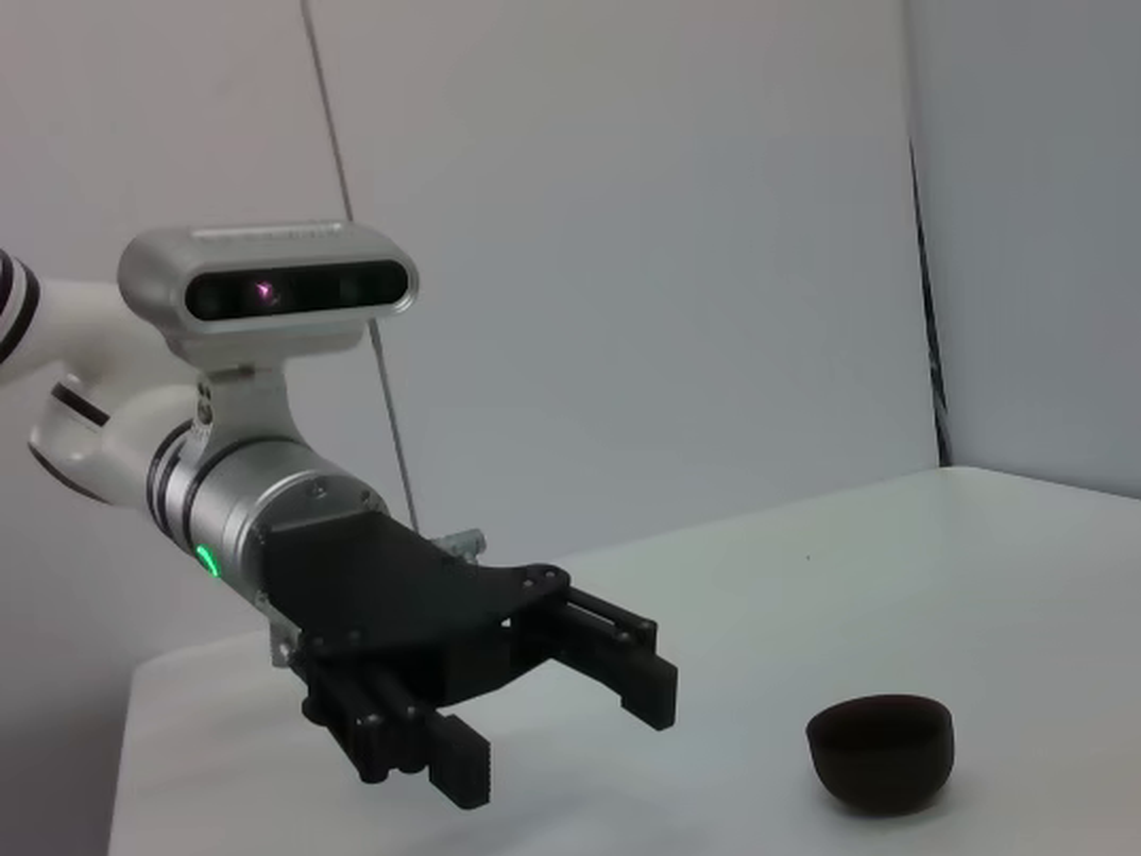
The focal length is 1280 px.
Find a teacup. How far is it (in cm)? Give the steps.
Location: (880, 752)
Edges: (812, 756), (952, 756)
Apparent size = 952 − 812 = 140 px
True size ≈ 4.9 cm
Depth = focal length × true size ÷ apparent size = 1280 × 4.9 ÷ 140 = 44.8 cm
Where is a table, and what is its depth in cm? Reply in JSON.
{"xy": [128, 850], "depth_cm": 52.6}
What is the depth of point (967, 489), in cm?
93.7
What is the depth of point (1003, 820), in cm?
44.2
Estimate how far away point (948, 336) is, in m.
0.967
